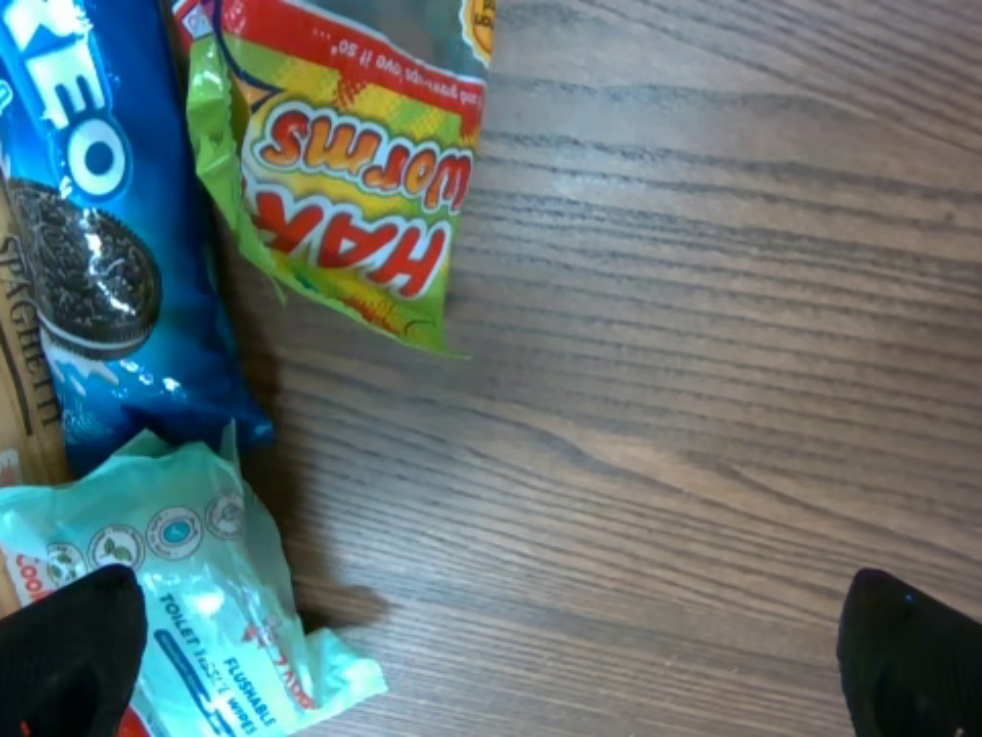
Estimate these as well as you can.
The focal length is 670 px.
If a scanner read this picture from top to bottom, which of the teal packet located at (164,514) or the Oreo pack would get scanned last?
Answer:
the teal packet
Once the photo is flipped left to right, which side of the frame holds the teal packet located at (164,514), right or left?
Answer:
right
